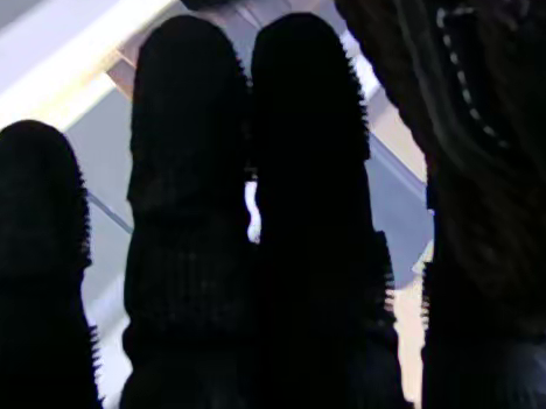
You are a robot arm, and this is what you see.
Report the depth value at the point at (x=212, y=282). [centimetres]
9.9 cm
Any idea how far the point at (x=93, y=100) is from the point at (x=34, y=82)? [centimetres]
3.7 cm
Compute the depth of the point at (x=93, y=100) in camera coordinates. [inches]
16.1 in
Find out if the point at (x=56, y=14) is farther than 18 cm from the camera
yes
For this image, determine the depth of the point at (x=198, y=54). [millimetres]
105 mm
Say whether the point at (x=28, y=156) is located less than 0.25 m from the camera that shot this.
yes
